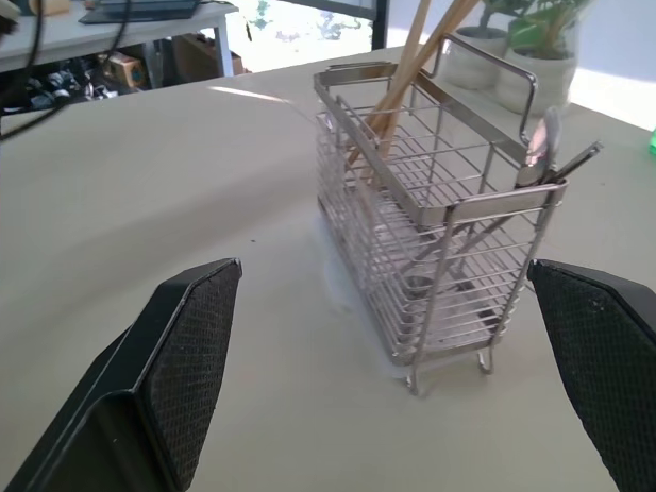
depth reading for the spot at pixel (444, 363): 29.1cm.
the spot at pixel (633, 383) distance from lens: 6.7cm.
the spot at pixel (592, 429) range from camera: 7.7cm.
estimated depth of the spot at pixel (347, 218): 34.2cm.
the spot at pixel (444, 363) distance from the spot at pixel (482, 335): 3.2cm.
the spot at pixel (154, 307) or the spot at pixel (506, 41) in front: The spot at pixel (154, 307).
